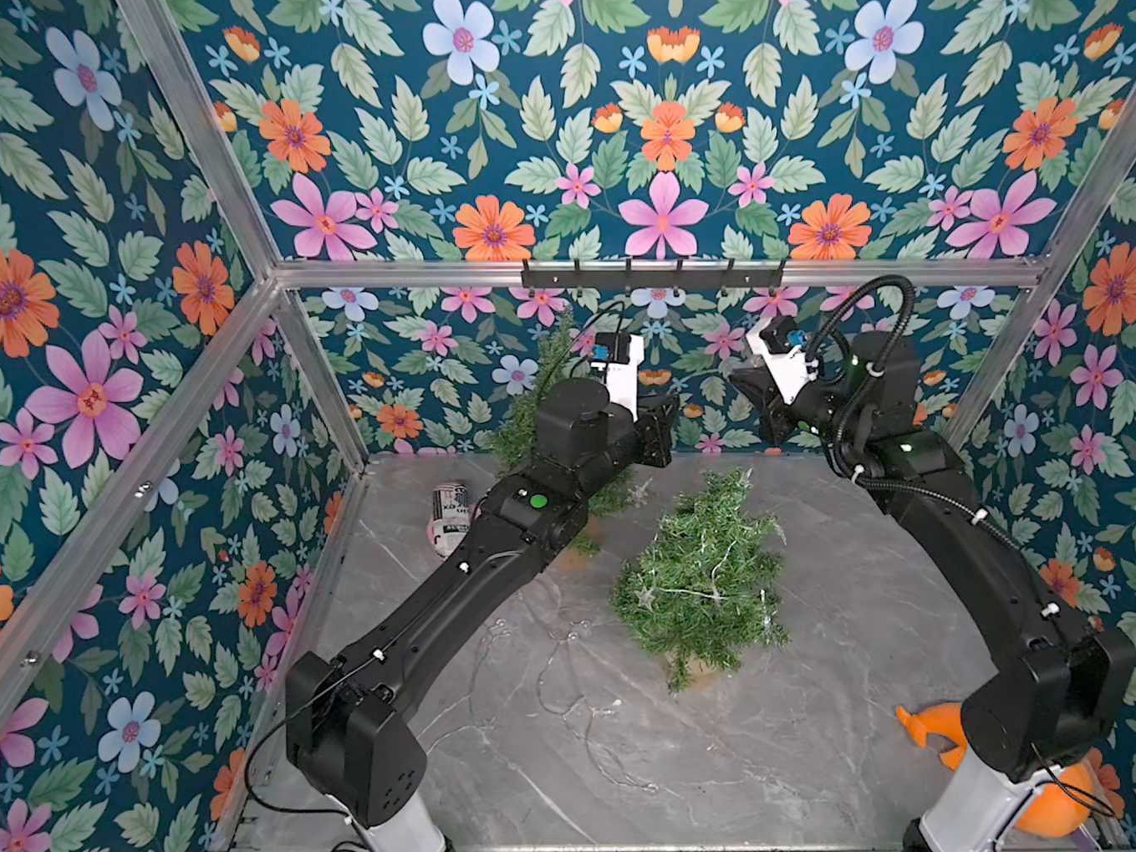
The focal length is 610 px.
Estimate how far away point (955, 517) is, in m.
0.540
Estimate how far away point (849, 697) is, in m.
0.920
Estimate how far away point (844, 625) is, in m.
0.996
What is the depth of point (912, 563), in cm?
107.0
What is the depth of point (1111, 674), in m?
0.460
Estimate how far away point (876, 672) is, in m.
0.943
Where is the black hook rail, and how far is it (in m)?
(731, 278), 0.934 m
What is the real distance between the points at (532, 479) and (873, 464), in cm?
33.1
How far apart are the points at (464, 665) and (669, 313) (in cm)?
66.3
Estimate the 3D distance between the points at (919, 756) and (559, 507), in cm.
66.3
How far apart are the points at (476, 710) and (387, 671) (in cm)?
49.3
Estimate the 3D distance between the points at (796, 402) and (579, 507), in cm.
28.5
